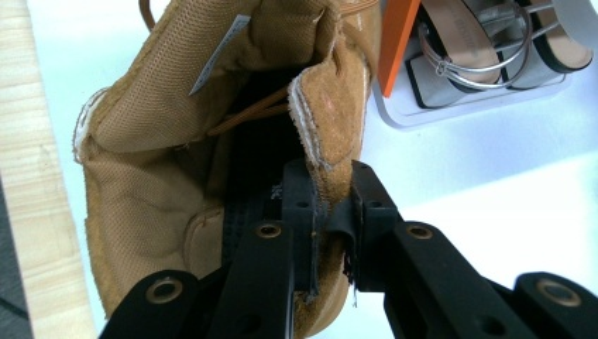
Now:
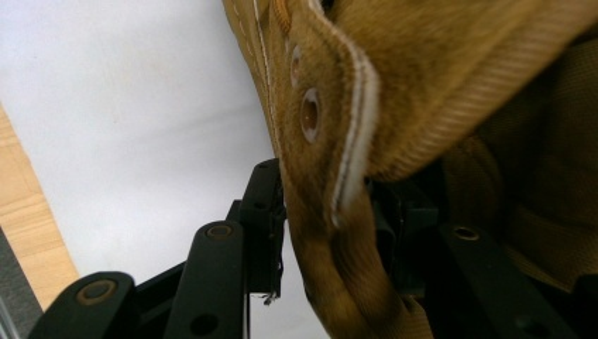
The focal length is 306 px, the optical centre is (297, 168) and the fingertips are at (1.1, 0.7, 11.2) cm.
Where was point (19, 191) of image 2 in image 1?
[50, 255]
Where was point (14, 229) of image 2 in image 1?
[37, 290]
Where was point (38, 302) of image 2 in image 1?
out of view
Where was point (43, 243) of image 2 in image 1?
[60, 304]
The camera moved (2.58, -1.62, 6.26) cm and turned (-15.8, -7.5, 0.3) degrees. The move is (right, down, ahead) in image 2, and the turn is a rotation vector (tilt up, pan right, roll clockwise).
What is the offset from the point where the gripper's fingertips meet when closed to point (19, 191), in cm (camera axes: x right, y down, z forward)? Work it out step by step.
Match in image 1: (50, 255)
Lens distortion: small
Without the rotation = (50, 255) rotated by (15.8, 7.5, -0.3) degrees = (118, 166)
Parallax in x = 118 − 19 = 99 px
Pixels from centre = 118 − 297 = -179 px
Depth = (focal length × move right − pixels from centre × move ahead) / parallax = (306 × 2.58 − (-179) × 6.26) / 99 = (789.48 − (-1120.54)) / 99 = 1910.02 / 99 = 19.3 cm
Right of the camera ≈ -17.7 cm
Down from the camera ≈ 1.4 cm
Offset = (right, down, depth) − fingertips = (-17.7, 1.4, 19.3) − (1.1, 0.7, 11.2) = (-18.8, 0.7, 8.1) cm
Between the fingers? no
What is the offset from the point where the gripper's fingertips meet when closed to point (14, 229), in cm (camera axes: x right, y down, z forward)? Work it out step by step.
Match in image 1: (37, 290)
Lens distortion: small
Without the rotation = (37, 290) rotated by (15.8, 7.5, -0.3) degrees = (113, 194)
Parallax in x = 113 − 14 = 99 px
Pixels from centre = 113 − 297 = -184 px
Depth = (focal length × move right − pixels from centre × move ahead) / parallax = (306 × 2.58 − (-184) × 6.26) / 99 = (789.48 − (-1151.84)) / 99 = 1941.32 / 99 = 19.6 cm
Right of the camera ≈ -18.3 cm
Down from the camera ≈ 3.9 cm
Offset = (right, down, depth) − fingertips = (-18.3, 3.9, 19.6) − (1.1, 0.7, 11.2) = (-19.4, 3.2, 8.4) cm
Between the fingers? no
